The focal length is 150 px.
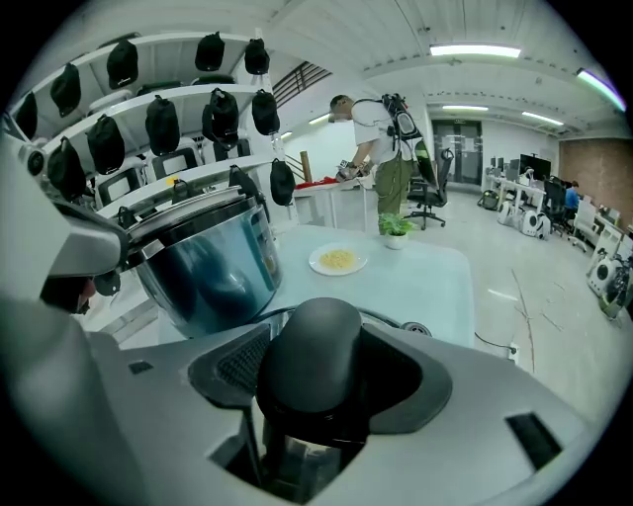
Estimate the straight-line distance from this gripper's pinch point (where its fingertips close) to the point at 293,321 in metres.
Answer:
0.012

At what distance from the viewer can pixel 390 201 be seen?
1068 mm

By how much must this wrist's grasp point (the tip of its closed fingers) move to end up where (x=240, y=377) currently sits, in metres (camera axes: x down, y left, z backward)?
(0.025, 0.039, 0.037)

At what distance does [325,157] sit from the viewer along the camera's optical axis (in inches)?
161.73

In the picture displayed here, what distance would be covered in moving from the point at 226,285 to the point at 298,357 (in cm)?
14.3

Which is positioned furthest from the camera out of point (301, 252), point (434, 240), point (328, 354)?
point (434, 240)

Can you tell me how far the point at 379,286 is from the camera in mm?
270

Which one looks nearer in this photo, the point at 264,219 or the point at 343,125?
the point at 264,219

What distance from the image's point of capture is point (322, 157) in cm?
414.3

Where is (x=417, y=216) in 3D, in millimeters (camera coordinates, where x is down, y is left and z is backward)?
(-548, -1672, -2108)

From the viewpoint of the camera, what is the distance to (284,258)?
0.431 metres

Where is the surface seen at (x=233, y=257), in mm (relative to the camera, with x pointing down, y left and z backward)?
(9, 107, -184)

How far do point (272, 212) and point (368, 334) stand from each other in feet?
3.456

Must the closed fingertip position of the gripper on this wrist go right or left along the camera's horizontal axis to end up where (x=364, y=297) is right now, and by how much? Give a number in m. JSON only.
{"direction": "right", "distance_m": 0.096}

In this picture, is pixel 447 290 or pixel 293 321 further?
pixel 447 290

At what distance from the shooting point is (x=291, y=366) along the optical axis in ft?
0.276

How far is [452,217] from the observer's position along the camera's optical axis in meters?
2.055

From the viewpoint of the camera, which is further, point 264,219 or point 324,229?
point 324,229

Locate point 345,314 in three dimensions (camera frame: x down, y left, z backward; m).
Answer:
(0.051, -0.025, -0.112)

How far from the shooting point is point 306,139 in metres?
4.109

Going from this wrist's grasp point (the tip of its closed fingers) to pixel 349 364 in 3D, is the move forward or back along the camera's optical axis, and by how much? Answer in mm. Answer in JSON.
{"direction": "back", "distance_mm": 20}

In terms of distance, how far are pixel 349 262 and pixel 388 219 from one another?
150mm

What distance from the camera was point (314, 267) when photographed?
0.358 m

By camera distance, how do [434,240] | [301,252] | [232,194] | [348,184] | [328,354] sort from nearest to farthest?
[328,354], [232,194], [301,252], [348,184], [434,240]

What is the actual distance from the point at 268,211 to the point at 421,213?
89.80 inches

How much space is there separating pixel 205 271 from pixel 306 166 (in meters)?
4.269

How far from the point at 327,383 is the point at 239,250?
18.0cm
